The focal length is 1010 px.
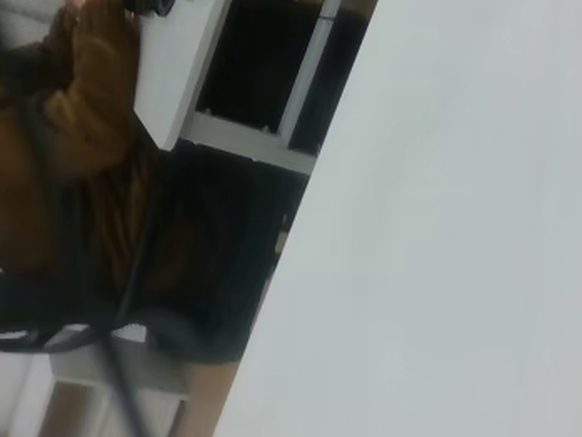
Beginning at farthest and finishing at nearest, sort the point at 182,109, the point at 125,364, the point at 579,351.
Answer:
the point at 125,364, the point at 182,109, the point at 579,351

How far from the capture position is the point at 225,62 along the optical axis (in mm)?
1541

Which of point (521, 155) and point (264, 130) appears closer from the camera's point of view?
point (521, 155)

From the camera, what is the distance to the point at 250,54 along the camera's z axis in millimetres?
1545

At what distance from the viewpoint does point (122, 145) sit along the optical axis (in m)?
1.732

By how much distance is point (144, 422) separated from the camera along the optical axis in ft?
10.210

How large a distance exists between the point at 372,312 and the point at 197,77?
0.938 meters

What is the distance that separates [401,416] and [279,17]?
1.110 meters

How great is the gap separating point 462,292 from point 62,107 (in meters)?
1.342

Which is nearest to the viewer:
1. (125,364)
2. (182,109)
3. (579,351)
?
(579,351)

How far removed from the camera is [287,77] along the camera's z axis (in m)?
1.564

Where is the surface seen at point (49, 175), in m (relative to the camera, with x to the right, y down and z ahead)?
(-0.421, -0.074, 1.768)

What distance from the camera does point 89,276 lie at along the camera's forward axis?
6.124ft

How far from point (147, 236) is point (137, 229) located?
0.84 inches

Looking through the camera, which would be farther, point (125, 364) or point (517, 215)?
point (125, 364)

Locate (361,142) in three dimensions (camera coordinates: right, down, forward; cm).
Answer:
(4.3, -4.7, 62.3)

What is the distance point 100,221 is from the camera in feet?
5.966

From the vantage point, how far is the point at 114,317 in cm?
189.1

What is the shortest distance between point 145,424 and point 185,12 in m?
1.874

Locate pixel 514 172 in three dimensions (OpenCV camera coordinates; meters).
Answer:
(0.103, -0.021, 0.468)

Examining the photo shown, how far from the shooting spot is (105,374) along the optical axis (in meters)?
3.074

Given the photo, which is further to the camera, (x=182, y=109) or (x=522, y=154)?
(x=182, y=109)

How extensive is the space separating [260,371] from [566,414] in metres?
0.314
